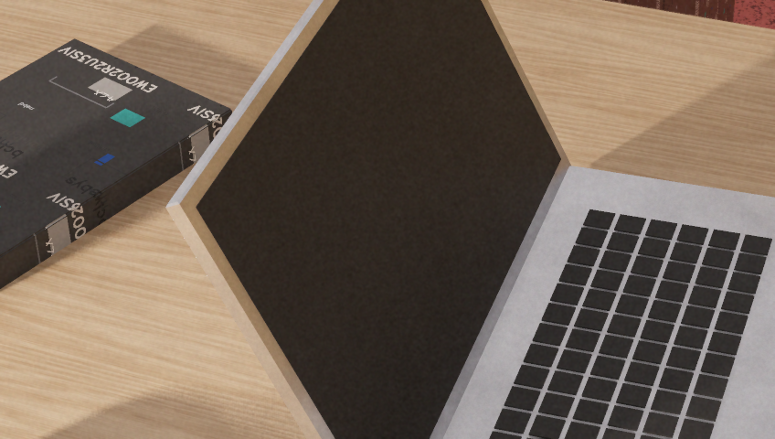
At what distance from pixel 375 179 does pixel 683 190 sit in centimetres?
25.9

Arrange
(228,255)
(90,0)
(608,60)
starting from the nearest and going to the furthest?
(228,255) → (608,60) → (90,0)

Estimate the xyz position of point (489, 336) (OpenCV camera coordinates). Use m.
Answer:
(0.057, 0.065, 1.166)

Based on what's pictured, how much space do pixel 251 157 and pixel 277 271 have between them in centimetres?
5.6

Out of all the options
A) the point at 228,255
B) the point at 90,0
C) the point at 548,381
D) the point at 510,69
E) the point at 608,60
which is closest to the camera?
the point at 228,255

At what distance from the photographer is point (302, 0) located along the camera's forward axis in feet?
4.938

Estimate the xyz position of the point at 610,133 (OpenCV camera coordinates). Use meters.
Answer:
(0.144, -0.055, 1.349)

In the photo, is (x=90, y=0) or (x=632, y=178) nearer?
(x=632, y=178)

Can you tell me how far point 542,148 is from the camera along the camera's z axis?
4.173 ft

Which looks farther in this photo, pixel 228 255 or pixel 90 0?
pixel 90 0

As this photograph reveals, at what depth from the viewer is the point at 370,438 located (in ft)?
3.409

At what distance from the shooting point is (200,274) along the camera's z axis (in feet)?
4.081

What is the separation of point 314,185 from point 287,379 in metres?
0.109

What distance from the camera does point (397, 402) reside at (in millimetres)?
1067

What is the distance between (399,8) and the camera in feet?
3.796

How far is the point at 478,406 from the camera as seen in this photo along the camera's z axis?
1.119 m

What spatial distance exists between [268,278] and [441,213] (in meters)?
0.182

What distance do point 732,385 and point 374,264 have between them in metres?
0.210

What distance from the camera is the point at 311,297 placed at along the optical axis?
1.020 metres

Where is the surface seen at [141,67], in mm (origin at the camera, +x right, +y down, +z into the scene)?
(-171, -105, 1439)

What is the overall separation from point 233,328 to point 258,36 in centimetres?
32.8

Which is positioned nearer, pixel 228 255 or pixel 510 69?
pixel 228 255

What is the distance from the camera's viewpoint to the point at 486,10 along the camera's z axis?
1248 millimetres
